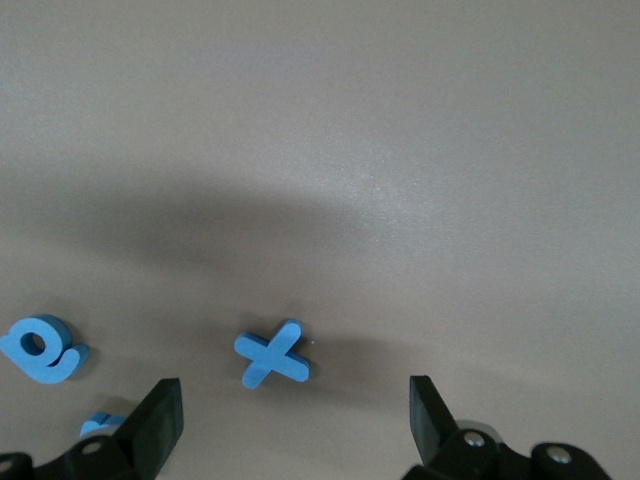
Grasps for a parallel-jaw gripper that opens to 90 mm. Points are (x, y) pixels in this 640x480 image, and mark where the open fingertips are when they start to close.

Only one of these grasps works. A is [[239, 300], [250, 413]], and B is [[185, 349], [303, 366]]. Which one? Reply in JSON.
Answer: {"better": "A", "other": "finger_hits_object"}

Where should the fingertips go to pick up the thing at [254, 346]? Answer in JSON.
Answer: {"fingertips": [[215, 361], [328, 342]]}

